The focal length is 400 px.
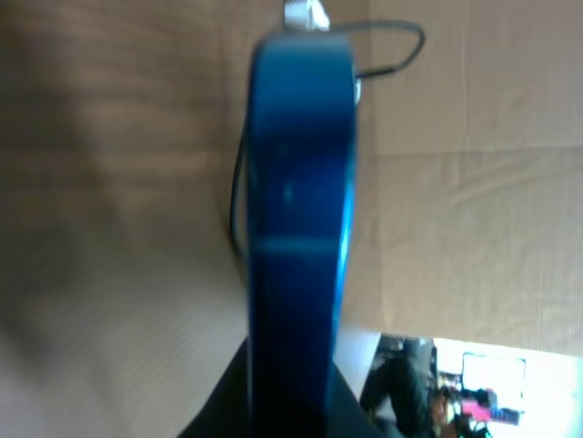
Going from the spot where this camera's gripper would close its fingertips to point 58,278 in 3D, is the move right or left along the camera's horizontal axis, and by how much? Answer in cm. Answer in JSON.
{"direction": "left", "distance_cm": 9.6}

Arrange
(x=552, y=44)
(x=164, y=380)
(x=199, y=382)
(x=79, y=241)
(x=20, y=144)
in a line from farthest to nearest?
(x=552, y=44), (x=199, y=382), (x=164, y=380), (x=79, y=241), (x=20, y=144)

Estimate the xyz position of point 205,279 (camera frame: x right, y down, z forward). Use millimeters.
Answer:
(-57, 40, 262)

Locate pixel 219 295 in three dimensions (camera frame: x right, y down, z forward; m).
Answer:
(-0.051, 0.053, 0.278)

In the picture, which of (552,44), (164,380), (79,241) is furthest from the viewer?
(552,44)

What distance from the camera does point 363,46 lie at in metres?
0.725

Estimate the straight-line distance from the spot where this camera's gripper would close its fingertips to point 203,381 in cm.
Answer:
18.8

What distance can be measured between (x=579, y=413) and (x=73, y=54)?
3815 millimetres

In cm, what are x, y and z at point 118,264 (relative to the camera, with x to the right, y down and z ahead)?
(-8.6, 2.3, 19.3)

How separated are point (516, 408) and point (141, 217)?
2.956m

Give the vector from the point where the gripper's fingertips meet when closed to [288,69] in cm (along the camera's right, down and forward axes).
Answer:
(0.2, -5.2, -4.7)

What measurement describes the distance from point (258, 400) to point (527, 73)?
2.593 ft

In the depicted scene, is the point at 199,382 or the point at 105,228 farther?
the point at 199,382

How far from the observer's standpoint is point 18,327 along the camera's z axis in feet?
0.485

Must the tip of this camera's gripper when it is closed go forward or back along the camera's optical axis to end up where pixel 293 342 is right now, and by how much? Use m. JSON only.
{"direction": "back", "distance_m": 0.038}

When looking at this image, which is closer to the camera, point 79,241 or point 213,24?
point 79,241

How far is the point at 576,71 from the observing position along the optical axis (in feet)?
2.125

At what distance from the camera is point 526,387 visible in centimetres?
245.9

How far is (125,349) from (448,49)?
739mm

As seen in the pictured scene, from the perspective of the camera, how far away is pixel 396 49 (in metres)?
0.754

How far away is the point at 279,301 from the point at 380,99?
798 millimetres

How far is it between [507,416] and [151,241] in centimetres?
299.5

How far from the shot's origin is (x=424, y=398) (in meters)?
1.880

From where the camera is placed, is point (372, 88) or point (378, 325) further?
point (378, 325)

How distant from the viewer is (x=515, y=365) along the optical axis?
2.431 m

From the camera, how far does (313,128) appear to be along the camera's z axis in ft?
0.154

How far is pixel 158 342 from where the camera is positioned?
219mm
